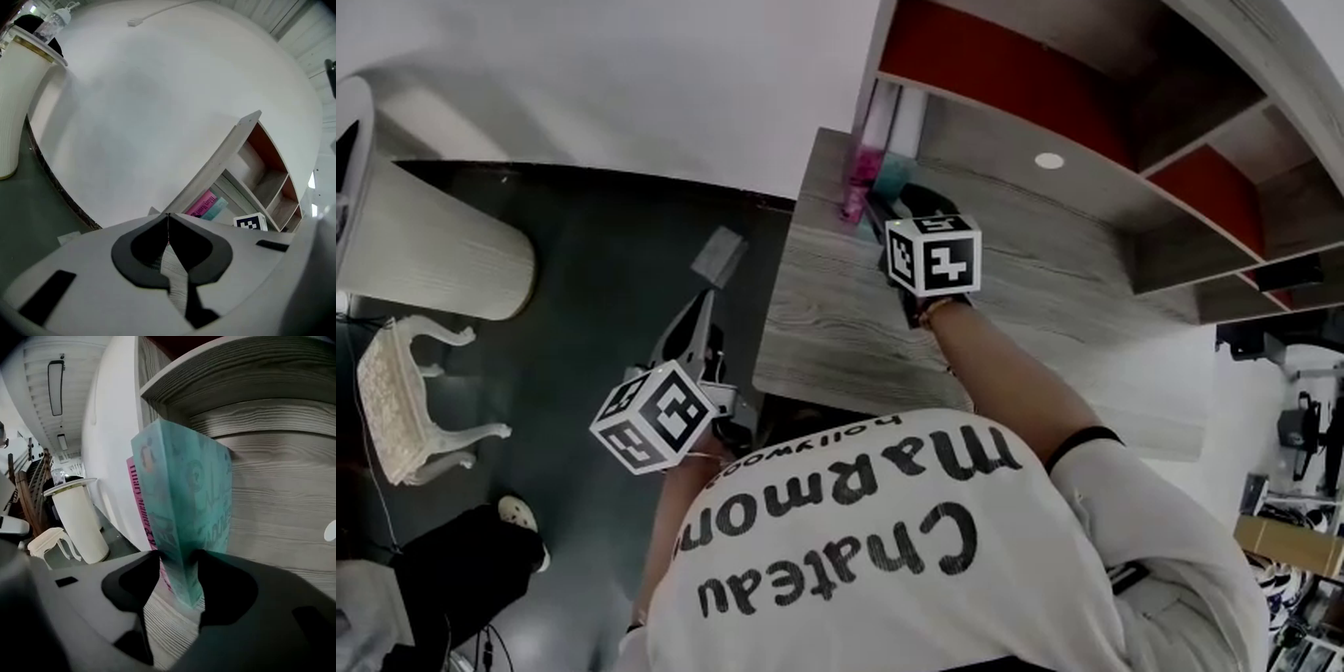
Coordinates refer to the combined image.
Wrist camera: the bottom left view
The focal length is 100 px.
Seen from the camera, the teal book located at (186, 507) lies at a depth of 8.2 cm.
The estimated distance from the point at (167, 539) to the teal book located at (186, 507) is 3.6 cm.
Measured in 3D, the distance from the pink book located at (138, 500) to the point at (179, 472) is 6.4 cm.
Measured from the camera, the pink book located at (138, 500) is 11.6 cm away.
